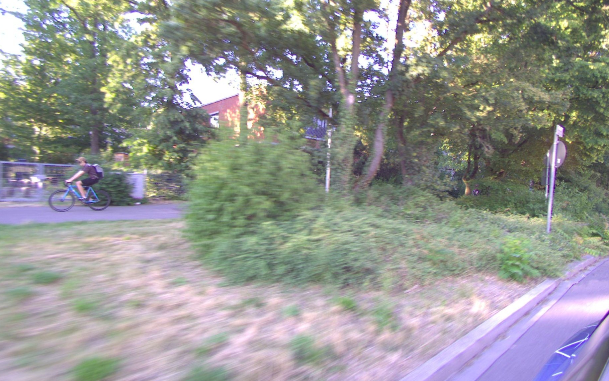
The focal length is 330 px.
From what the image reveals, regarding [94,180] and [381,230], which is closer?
[381,230]

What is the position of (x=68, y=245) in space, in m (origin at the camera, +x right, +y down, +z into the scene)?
(-4.05, 0.91, 5.62)

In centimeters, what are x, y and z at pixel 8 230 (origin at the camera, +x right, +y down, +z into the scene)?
(-614, 80, 678)

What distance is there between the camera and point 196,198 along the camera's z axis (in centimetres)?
546

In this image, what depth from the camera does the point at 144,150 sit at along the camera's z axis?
53.1ft

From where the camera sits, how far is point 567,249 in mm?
6395

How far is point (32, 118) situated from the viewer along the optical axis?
21.7 meters

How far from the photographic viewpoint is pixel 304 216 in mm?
5044

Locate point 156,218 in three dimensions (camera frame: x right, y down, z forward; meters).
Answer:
(-4.31, 0.77, 9.56)

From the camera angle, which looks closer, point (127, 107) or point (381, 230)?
point (381, 230)

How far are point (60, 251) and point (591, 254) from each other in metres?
10.6

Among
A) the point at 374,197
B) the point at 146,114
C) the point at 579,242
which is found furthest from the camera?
the point at 146,114

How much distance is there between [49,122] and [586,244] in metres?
28.3

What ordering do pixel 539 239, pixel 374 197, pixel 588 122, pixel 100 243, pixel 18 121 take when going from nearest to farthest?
1. pixel 100 243
2. pixel 539 239
3. pixel 374 197
4. pixel 588 122
5. pixel 18 121

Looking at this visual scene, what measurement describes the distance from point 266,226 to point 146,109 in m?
14.8

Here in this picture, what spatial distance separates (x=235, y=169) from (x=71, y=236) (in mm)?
3936

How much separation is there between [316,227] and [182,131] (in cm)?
1420

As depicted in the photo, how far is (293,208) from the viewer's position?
551cm

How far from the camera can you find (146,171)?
50.6 feet

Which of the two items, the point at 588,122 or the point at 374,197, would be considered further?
the point at 588,122

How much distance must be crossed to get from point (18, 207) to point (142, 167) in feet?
19.7

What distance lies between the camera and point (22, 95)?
71.8 ft

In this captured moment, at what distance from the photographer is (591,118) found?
12.4 m
